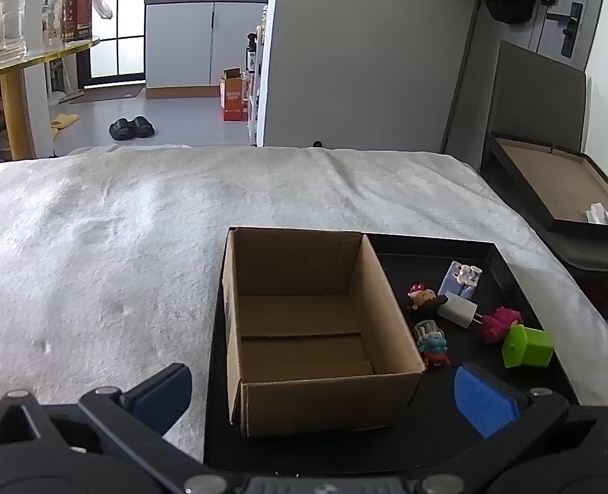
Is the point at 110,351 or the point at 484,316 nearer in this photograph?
the point at 110,351

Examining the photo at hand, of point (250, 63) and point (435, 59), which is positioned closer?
point (435, 59)

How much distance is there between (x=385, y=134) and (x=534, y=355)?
1569mm

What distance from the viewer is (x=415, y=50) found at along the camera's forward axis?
5.208 feet

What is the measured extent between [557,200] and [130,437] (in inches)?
37.98

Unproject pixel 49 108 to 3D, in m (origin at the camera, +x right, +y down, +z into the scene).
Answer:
(-1.862, -1.034, 2.416)

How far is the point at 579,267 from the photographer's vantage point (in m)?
0.646

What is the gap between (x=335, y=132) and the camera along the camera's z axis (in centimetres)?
177.1

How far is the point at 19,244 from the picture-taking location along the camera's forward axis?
1.694ft

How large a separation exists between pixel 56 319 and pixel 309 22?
1.482 meters

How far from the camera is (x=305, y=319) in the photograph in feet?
1.438

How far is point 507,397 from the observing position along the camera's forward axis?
0.293ft

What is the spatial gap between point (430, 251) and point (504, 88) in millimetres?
637

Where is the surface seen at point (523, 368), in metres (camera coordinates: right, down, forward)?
(0.257, 0.141, 0.410)

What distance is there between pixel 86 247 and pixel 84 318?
15.2 centimetres

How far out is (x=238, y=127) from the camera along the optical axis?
2.194m

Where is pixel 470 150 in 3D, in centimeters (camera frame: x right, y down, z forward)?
(75.0, -44.5, 169.1)

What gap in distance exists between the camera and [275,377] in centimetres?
36.8

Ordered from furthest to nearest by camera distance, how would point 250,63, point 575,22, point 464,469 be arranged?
point 250,63, point 575,22, point 464,469

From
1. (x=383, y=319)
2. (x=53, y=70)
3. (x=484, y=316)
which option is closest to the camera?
(x=383, y=319)

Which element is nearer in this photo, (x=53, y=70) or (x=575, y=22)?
(x=575, y=22)

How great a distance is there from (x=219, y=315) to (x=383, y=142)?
1.587 meters

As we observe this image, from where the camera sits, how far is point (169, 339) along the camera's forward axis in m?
0.401
